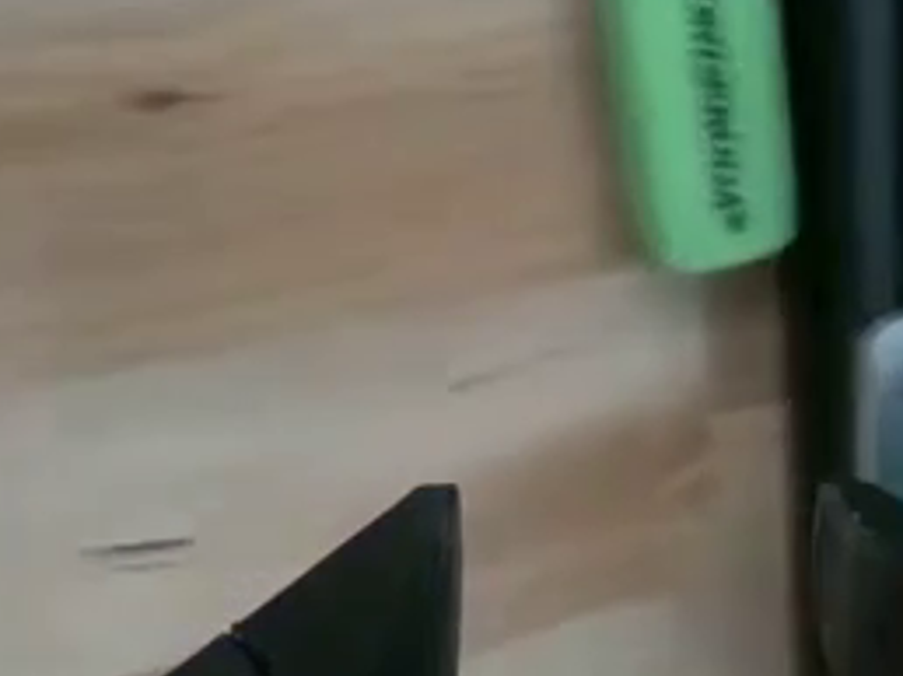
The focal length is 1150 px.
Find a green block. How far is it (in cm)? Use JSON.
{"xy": [687, 43], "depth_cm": 15.0}
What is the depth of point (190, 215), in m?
0.145
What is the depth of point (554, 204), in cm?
16.0
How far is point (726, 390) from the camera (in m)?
0.177
